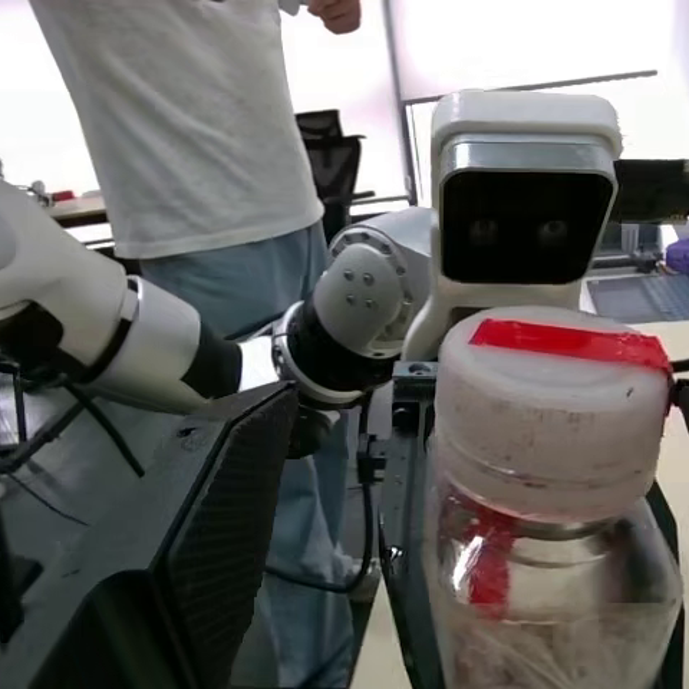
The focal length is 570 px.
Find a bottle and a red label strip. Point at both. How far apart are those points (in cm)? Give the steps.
Bottle: at (526, 513), depth ≈ 8.7 cm
Red label strip: at (620, 348), depth ≈ 9.6 cm
Gap across the image ≈ 3.1 cm
Depth gap = 9.6 - 8.7 = 0.9 cm
Straight-line distance = √(gap across the image² + depth gap²) = √(3.1² + 0.9²) = 3.2 cm
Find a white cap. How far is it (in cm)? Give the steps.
Position in the image: (544, 437)
Edges: (437, 396), (661, 433)
Apparent span = √((661 - 437)² + (433 - 396)²) = 227 px
True span ≈ 3.6 cm
Distance = focal length × true span / apparent span = 570 × 3.6 / 227 = 9.0 cm
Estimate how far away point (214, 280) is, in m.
0.903
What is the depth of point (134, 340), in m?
0.267
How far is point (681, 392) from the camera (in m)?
0.099
